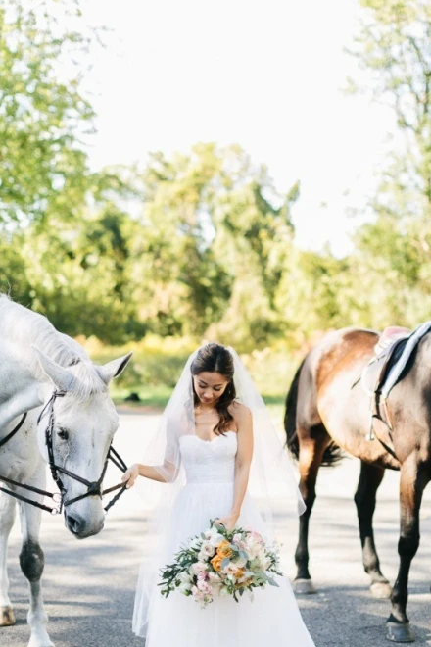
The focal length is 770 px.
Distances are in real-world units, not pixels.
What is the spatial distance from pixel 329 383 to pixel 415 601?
1.74 metres

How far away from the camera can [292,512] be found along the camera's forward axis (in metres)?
8.23

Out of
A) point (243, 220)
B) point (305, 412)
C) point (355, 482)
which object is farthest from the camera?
point (243, 220)

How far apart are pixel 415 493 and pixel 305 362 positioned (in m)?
2.09

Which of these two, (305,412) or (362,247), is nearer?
(305,412)

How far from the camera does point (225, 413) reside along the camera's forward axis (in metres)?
3.72

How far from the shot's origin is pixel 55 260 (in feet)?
74.2

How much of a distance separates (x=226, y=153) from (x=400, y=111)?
23.0m

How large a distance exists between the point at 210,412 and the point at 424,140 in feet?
55.2

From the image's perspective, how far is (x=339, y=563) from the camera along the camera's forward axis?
6.36 meters

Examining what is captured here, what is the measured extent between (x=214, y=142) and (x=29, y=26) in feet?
84.2

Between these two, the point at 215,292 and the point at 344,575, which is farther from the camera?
the point at 215,292

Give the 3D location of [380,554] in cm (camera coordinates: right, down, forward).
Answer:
(145, 203, 665)

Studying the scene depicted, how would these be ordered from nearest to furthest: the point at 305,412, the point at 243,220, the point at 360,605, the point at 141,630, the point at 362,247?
the point at 141,630 → the point at 360,605 → the point at 305,412 → the point at 362,247 → the point at 243,220

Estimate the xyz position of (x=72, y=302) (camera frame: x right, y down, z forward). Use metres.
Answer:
(-6.42, -0.95, 34.51)

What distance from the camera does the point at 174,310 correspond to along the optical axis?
4008cm

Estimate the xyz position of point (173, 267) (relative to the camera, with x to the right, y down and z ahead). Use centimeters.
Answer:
(-219, -296, 4044)

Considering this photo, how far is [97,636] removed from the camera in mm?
4651

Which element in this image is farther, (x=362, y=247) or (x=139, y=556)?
(x=362, y=247)

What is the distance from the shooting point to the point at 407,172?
1961 centimetres

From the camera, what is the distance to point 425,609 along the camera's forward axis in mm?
5178

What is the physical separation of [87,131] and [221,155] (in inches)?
961

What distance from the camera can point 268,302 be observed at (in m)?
35.8
